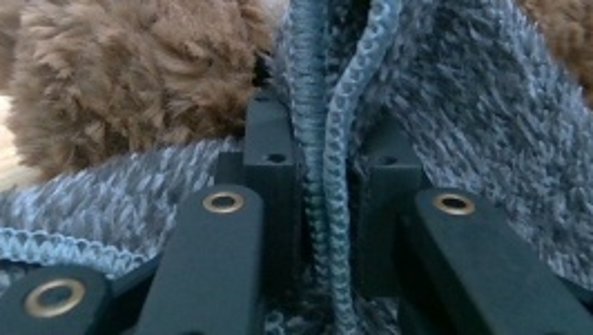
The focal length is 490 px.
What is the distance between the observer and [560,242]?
107mm

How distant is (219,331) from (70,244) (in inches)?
1.98

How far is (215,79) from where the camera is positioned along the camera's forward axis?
0.13 m

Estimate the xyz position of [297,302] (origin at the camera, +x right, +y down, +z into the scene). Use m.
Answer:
(0.000, 0.026, 0.094)

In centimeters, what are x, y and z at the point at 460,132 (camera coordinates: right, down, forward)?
(3.7, -0.8, 11.0)

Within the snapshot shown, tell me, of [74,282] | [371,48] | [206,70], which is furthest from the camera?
[206,70]

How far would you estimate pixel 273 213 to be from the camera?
0.09 m

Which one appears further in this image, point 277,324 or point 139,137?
point 139,137

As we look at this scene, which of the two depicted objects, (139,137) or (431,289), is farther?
(139,137)

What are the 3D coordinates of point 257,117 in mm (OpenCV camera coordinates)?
(-8, -10, 99)

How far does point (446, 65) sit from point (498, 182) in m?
0.03

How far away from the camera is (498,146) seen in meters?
0.11

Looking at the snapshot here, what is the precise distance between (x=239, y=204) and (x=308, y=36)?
37mm

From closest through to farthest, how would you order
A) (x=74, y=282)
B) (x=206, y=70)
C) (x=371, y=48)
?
(x=74, y=282) → (x=371, y=48) → (x=206, y=70)

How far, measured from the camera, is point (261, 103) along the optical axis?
106 mm

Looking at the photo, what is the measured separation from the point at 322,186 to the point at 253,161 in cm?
1.5

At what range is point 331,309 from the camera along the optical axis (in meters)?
0.09

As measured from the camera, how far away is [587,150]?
0.11m

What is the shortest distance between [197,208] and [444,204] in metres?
0.04

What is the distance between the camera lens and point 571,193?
0.348ft

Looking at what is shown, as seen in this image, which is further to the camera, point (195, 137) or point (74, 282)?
point (195, 137)

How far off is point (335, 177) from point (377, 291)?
2.2 cm

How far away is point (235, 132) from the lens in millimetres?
129
